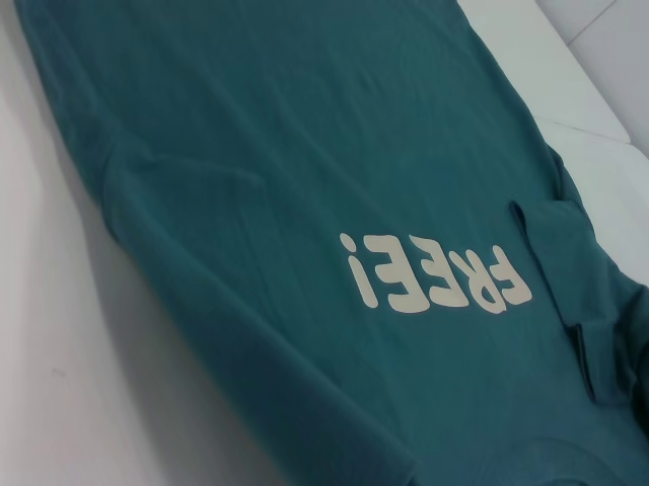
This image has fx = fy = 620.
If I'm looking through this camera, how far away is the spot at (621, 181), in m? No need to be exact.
Around 0.73 meters.
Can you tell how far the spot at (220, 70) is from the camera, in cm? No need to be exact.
Around 38 centimeters.
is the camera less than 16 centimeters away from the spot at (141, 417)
No.
